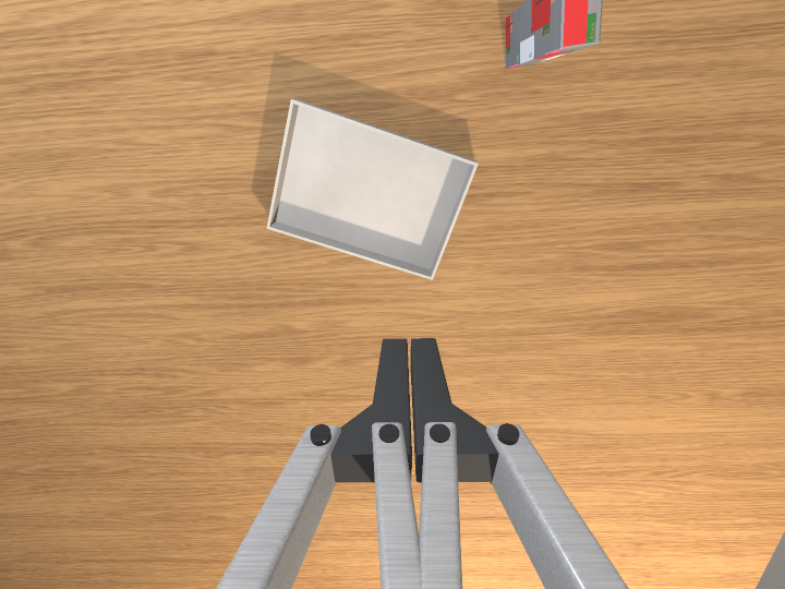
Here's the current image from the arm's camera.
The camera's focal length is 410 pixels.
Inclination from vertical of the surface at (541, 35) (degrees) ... 0°
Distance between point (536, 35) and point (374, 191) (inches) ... 6in
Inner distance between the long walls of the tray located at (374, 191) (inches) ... 3in
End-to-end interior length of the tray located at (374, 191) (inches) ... 5in
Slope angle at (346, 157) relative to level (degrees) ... 0°
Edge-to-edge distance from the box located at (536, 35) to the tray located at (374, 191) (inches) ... 2in
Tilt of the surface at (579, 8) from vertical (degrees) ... 90°
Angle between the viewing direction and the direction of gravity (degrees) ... 25°
